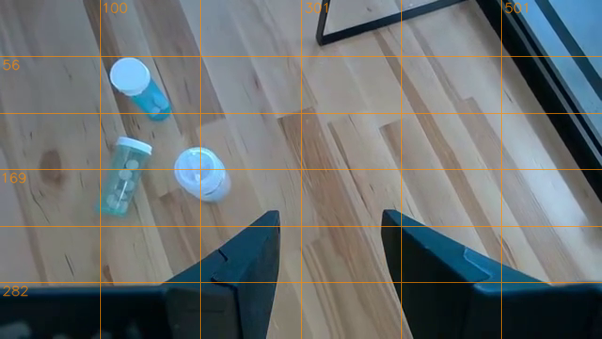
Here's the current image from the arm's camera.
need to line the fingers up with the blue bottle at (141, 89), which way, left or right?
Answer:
Aligning the TCP with the blue bottle at (141, 89) requires a shift to the left.
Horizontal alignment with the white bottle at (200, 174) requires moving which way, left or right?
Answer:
To bring the tool in line with the white bottle at (200, 174), nudge it left.
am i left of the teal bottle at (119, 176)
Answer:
Nope.
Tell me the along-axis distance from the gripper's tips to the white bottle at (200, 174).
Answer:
Moving straight along its axis, the tool tip reaches the level of the white bottle at (200, 174) after 10.3cm.
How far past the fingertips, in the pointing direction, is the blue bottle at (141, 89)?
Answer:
Along the gripper's pointing direction, the blue bottle at (141, 89) lies ahead of the fingertips by 13.7cm.
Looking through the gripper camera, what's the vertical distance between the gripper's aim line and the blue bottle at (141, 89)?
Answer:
Aligning the fingers with the blue bottle at (141, 89), as seen in the wrist camera, takes a vertical move of 3.3cm up.
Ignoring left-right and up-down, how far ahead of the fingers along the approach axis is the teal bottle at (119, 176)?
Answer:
Projected onto the approach axis, the distance from the fingertips to the teal bottle at (119, 176) comes to 13.9cm.
